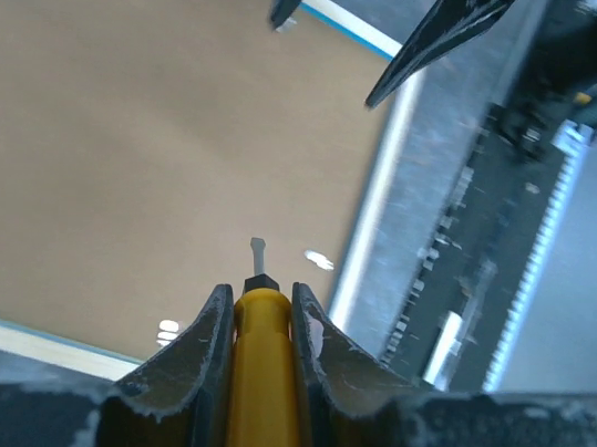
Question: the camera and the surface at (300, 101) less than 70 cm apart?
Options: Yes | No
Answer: Yes

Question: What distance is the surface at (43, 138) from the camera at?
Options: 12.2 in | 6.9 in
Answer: 12.2 in

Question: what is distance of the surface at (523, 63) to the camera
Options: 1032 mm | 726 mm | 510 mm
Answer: 510 mm

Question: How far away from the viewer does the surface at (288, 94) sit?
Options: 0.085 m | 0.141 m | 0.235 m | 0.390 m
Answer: 0.390 m

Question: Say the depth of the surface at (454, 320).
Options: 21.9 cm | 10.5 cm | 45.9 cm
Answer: 45.9 cm

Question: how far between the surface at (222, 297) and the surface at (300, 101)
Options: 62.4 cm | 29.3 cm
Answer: 29.3 cm

